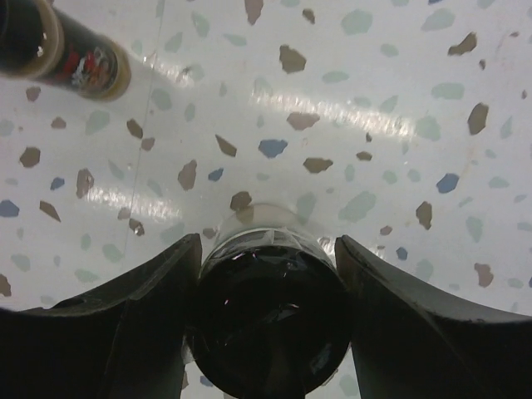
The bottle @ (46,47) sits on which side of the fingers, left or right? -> left
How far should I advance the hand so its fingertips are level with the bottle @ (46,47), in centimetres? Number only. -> 5.5
